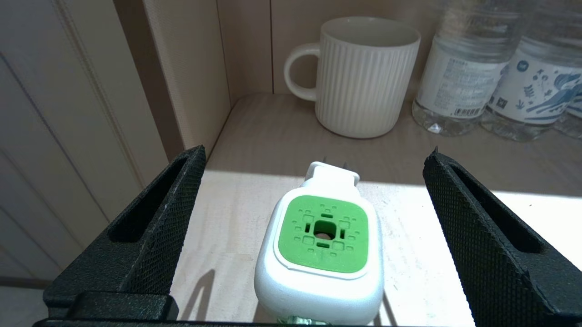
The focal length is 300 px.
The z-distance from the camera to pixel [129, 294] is 0.063 meters.
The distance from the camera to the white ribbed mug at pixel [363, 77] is 0.269 meters.
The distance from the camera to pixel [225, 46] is 0.334 meters.
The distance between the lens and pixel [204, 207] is 0.234 meters.
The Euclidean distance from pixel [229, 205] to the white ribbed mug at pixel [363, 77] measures 0.164 meters.
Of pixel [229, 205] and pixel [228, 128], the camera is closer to pixel [229, 205].
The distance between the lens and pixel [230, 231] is 0.219 meters.
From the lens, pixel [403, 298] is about 0.184 meters away.
